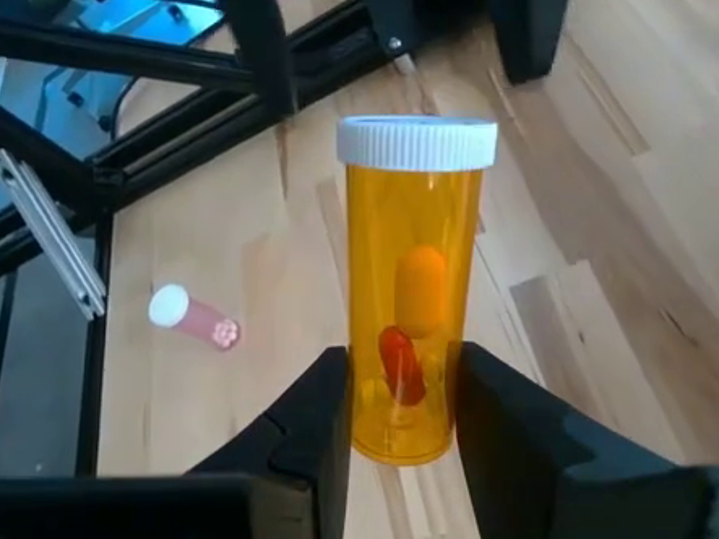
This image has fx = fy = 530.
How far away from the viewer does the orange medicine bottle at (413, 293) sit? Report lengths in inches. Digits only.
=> 3
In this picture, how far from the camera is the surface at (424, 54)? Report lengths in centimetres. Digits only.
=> 40
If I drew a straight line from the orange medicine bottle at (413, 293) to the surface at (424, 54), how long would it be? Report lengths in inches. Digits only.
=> 14
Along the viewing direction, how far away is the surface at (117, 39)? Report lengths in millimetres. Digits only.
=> 373
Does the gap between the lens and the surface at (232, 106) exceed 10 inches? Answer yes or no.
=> Yes.
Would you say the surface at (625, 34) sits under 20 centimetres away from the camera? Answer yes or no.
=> No.
